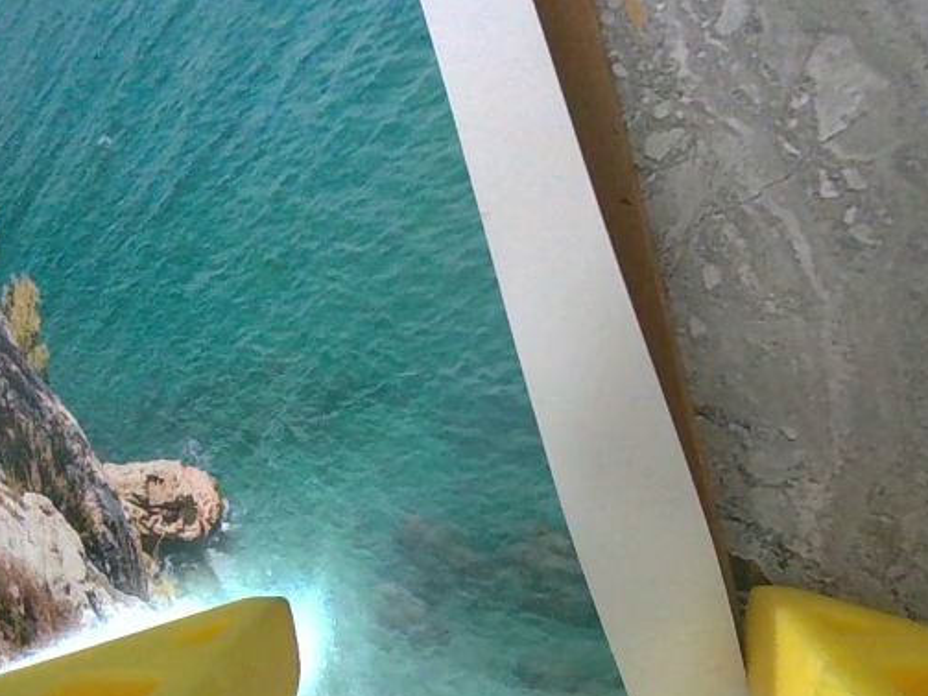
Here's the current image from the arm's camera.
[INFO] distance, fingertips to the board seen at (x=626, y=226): 5.4 centimeters
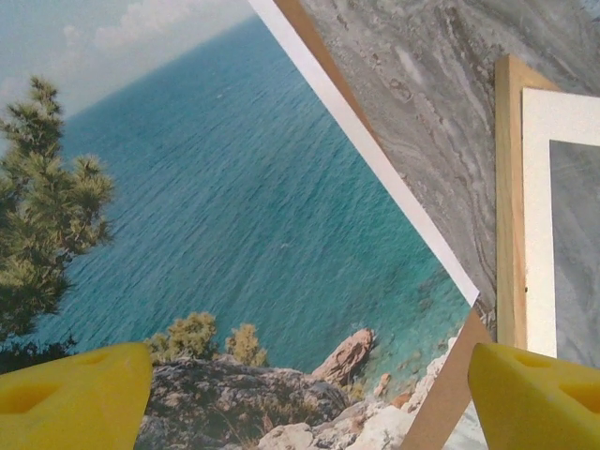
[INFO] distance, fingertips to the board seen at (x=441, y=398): 19.2 centimeters
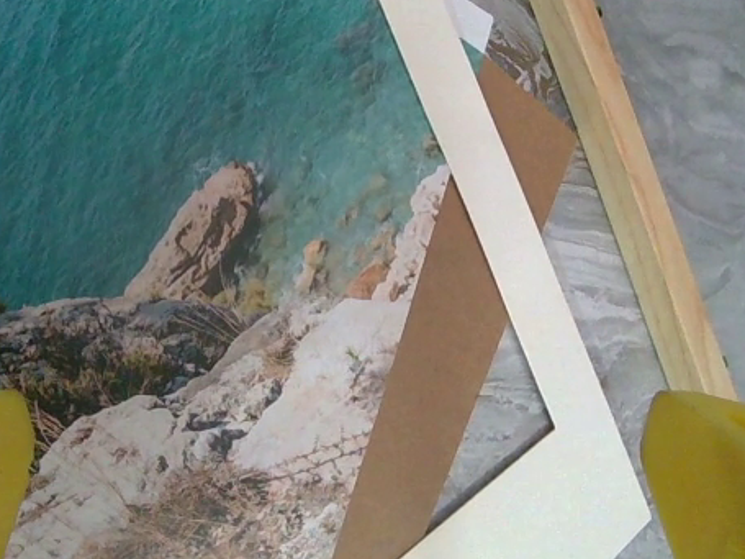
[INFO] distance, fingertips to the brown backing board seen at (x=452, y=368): 11.0 centimeters
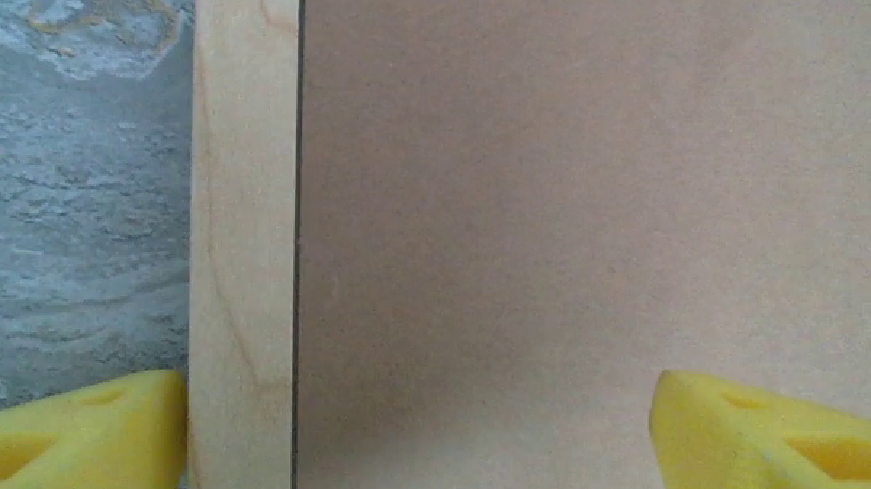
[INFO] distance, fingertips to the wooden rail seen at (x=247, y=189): 4.4 centimeters
